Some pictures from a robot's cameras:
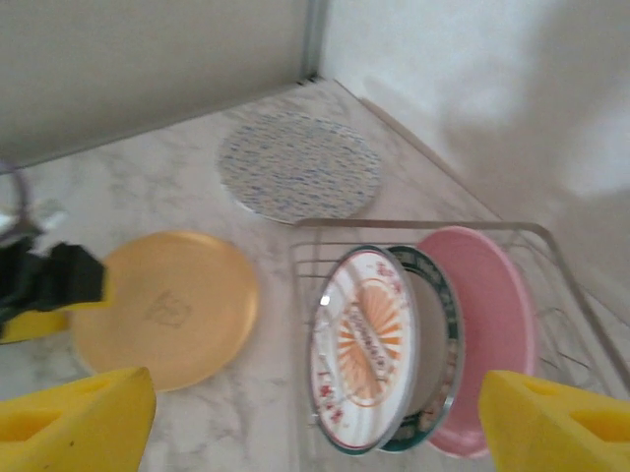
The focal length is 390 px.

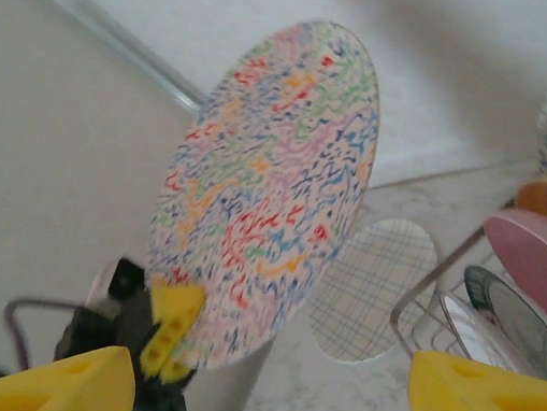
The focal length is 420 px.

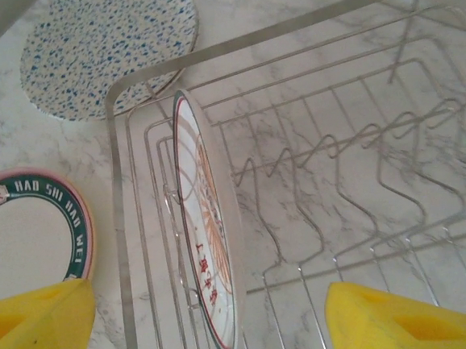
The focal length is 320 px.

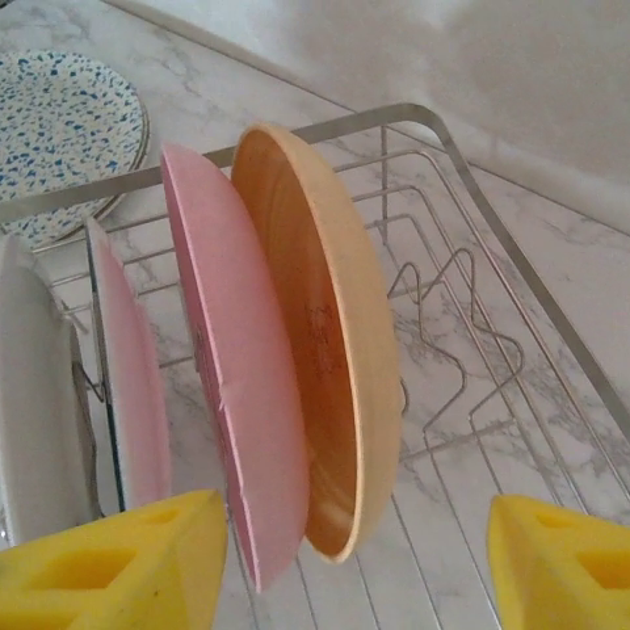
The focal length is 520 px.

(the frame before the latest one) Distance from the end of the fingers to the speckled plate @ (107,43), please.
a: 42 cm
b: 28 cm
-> a: 42 cm
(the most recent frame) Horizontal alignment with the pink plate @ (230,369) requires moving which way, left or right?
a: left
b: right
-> a: left
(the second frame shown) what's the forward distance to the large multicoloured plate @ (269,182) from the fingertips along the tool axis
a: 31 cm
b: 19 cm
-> b: 19 cm
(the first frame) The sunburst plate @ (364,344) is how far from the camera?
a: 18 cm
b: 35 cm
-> b: 35 cm
